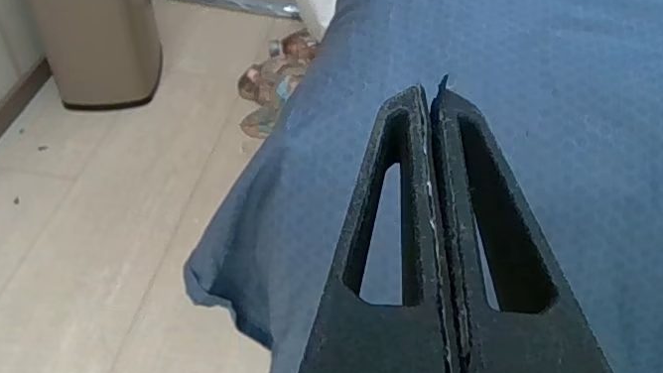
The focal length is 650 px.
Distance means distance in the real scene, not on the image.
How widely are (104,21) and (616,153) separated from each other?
1048 mm

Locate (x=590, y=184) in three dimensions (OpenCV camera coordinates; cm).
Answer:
(12.4, -0.1, 30.2)

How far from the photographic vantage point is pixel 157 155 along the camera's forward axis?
1244mm

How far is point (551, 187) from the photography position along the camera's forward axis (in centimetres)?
30.0

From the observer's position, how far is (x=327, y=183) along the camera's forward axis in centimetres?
31.4

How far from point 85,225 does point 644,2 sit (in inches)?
40.05

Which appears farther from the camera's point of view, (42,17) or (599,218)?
(42,17)

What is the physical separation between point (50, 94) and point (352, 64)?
3.853 ft

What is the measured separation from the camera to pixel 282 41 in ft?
4.655

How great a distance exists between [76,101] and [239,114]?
329mm

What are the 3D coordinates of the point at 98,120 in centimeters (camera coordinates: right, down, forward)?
(-46.2, -13.3, 130.4)

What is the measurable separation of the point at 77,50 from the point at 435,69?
3.401 feet

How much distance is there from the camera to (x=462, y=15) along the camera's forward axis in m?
0.361

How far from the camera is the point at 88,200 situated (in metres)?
1.189

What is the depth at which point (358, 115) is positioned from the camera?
32.4cm

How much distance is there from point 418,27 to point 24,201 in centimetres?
103.3

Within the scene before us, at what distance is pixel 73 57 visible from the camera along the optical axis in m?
1.224

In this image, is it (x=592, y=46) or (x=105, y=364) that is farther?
(x=105, y=364)

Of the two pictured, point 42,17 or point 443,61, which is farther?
point 42,17

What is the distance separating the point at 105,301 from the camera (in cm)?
107.3

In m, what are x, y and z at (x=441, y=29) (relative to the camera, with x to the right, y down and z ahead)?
(0.062, -0.088, 0.352)
